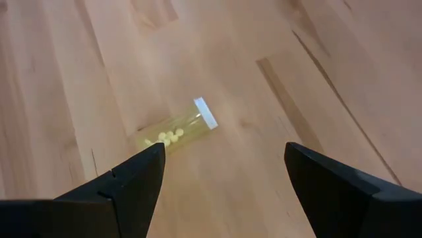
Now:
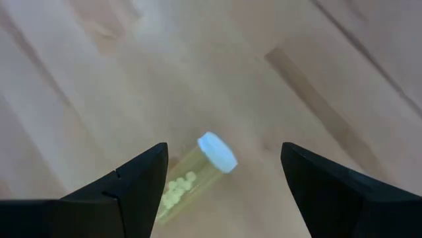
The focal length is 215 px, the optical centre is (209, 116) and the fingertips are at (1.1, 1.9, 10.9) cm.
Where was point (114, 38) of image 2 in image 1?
[153, 28]
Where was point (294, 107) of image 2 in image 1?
[269, 100]
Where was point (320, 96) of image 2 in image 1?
[289, 96]
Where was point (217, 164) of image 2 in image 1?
[204, 118]
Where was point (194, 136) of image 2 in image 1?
[189, 101]
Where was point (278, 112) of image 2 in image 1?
[257, 101]
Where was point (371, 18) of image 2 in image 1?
[331, 53]
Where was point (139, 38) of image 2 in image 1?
[171, 32]
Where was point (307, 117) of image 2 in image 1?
[277, 109]
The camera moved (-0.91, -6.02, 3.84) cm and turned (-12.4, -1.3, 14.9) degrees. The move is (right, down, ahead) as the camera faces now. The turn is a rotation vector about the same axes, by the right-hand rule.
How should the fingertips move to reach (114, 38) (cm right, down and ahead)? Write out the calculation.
Same point in image 1: (153, 28)
Lens distortion: small
Corrected for the turn = (153, 28) rotated by (12.4, 1.3, -14.9) degrees = (123, -11)
Disparity in y = -11 - 38 = -49 px
Pixels from centre = -11 - 116 = -127 px
Depth = (focal length × move down - pixels from centre × move ahead) / disparity = (215 × (-6.02) - (-127) × 3.84) / (-49) = (-1294.3 - (-487.68)) / (-49) = -806.62 / (-49) = 16.5 cm
Right of the camera = (x - centre x) × depth / focal length = (114 - 209) × 16.5 / 215 = -7.3 cm
Down from the camera = (y - centre y) × depth / focal length = (38 - 116) × 16.5 / 215 = -6.0 cm
Offset = (right, down, depth) - fingertips = (-7.3, -6.0, 16.5) - (1.1, 1.9, 10.9) = (-8.4, -7.9, 5.6) cm
Between the fingers? no
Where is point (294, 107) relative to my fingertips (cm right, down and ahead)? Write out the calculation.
Same point in image 1: (269, 100)
Lens distortion: small
Corrected for the turn = (269, 100) rotated by (12.4, 1.3, -14.9) degrees = (265, 35)
Disparity in y = 35 - 107 = -72 px
Pixels from centre = 35 - 116 = -81 px
Depth = (focal length × move down - pixels from centre × move ahead) / disparity = (215 × (-6.02) - (-81) × 3.84) / (-72) = (-1294.3 - (-311.04)) / (-72) = -983.26 / (-72) = 13.7 cm
Right of the camera = (x - centre x) × depth / focal length = (294 - 209) × 13.7 / 215 = 5.4 cm
Down from the camera = (y - centre y) × depth / focal length = (107 - 116) × 13.7 / 215 = -0.6 cm
Offset = (right, down, depth) - fingertips = (5.4, -0.6, 13.7) - (1.1, 1.9, 10.9) = (4.3, -2.5, 2.8) cm
Between the fingers? no
